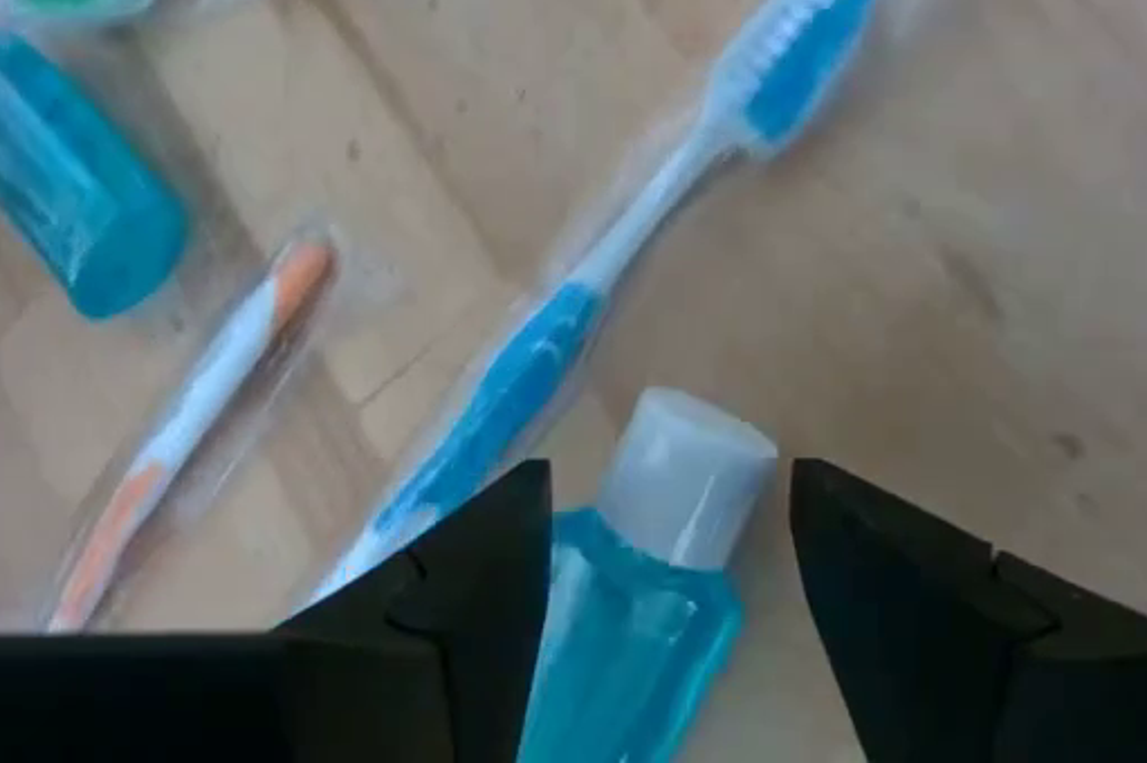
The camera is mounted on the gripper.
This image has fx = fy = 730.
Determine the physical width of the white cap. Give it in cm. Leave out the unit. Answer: 2.3
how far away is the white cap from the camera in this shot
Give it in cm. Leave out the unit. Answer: 11.1
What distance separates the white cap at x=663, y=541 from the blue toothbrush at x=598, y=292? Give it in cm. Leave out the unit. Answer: 4.3
